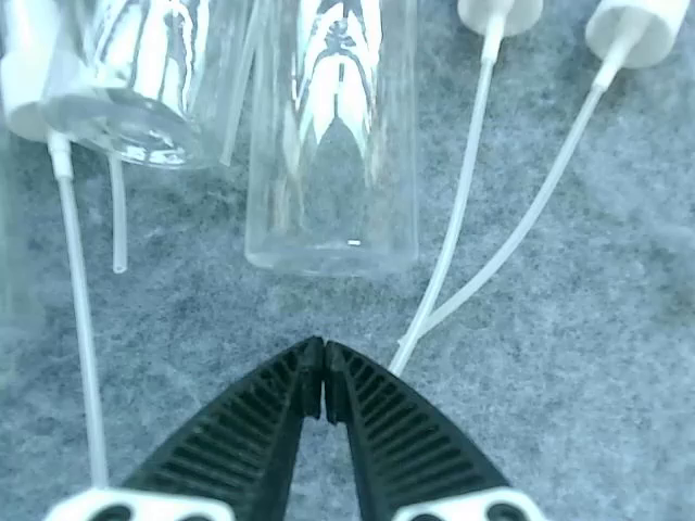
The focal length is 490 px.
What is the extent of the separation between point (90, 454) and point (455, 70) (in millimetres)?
150

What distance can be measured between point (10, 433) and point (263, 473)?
95mm

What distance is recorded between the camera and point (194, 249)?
0.140m

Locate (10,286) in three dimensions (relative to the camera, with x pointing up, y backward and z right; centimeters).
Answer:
(-0.7, -13.9, -9.9)

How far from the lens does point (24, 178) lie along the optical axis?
0.472 feet

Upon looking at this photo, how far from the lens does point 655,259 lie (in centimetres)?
13.8

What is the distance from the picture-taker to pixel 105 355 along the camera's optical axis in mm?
136

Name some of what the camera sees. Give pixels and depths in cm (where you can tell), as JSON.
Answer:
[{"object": "dip tube", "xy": [437, 279], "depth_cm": 13.8}, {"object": "bottle", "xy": [331, 129]}]

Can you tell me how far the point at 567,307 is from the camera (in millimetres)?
136

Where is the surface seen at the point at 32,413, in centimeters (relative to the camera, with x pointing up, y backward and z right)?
(-4.1, -13.4, -8.9)

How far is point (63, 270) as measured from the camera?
0.140 meters

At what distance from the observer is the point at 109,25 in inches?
4.27

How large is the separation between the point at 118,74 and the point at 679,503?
173mm

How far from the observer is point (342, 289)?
0.452ft

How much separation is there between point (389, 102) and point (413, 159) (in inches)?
0.74
